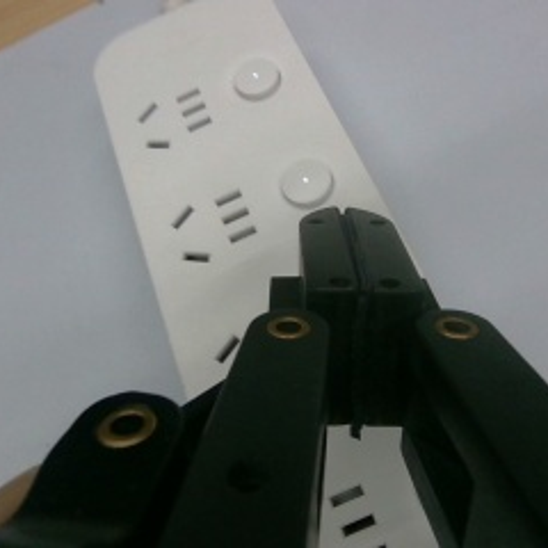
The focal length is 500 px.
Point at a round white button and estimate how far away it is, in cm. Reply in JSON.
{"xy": [304, 181], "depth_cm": 14.5}
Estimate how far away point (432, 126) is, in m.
0.18
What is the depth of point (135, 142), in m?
0.16
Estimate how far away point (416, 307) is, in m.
0.09
